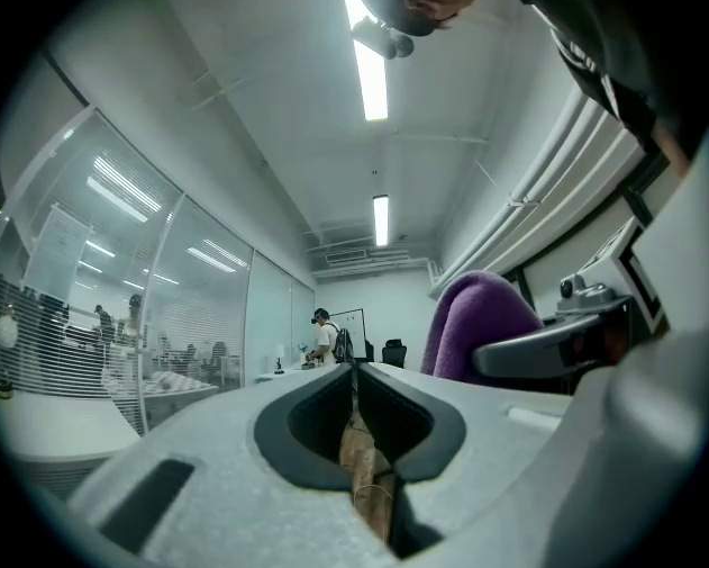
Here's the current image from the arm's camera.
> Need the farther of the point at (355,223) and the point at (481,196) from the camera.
the point at (355,223)
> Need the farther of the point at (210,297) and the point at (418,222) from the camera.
the point at (418,222)
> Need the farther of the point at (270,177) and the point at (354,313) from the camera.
the point at (354,313)
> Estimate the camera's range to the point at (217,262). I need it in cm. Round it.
144 cm
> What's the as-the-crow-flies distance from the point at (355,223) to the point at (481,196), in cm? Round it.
228 cm
